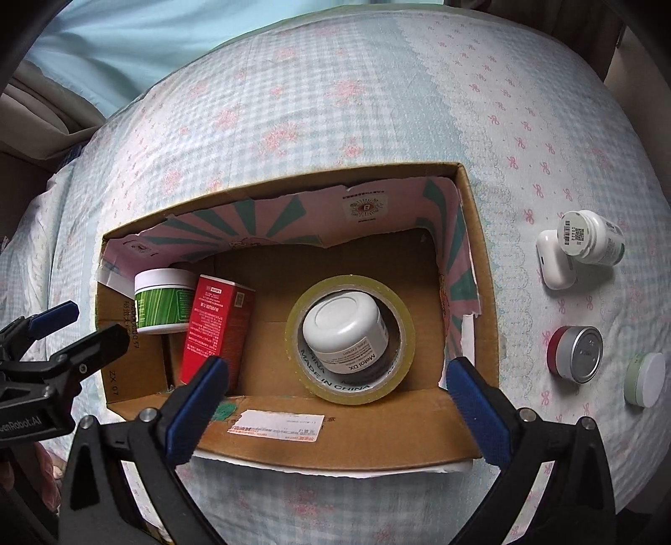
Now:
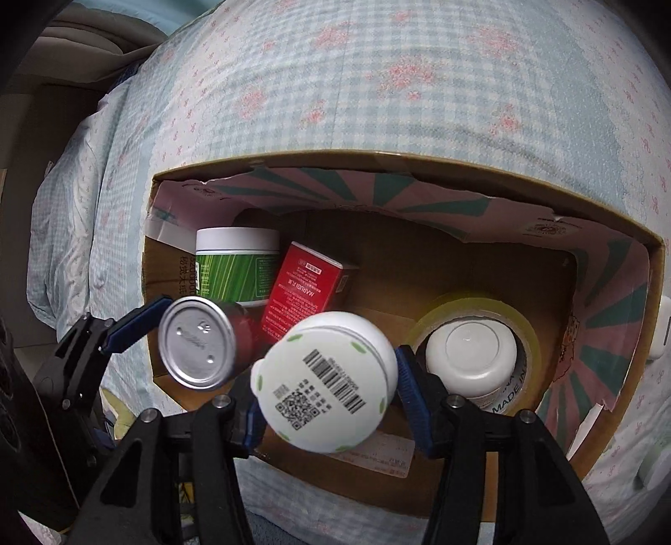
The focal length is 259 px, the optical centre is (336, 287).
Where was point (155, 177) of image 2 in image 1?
[104, 237]
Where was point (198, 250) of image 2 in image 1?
[136, 290]
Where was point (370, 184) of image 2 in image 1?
[235, 215]
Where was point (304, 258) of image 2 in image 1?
[209, 284]
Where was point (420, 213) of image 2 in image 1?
[281, 232]
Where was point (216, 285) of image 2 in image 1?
[149, 314]
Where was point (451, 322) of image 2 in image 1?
[318, 302]
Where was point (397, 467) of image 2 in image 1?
[306, 434]
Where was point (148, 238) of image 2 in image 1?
[99, 283]
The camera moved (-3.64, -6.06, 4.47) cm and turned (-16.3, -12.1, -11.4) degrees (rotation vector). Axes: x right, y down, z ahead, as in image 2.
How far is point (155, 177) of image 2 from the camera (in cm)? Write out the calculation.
Match in image 1: (104, 237)
Lens distortion: too large to triangulate
Depth ≈ 14.3 cm
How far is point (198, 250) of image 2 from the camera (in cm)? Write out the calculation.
Match in image 1: (136, 290)
Lens distortion: too large to triangulate
Depth ≈ 16.8 cm
